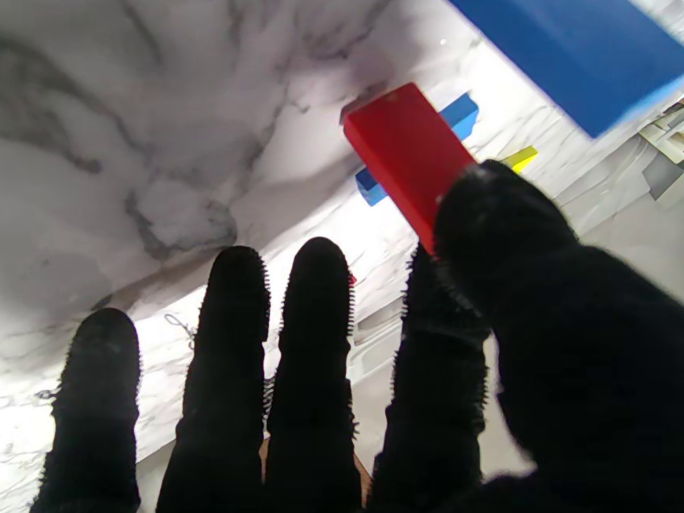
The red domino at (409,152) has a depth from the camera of 109mm.
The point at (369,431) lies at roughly 609mm from the camera.
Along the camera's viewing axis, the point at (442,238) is 83mm out.
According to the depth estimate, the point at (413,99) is 113mm from the camera.
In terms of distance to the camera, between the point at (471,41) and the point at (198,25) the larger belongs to the point at (471,41).
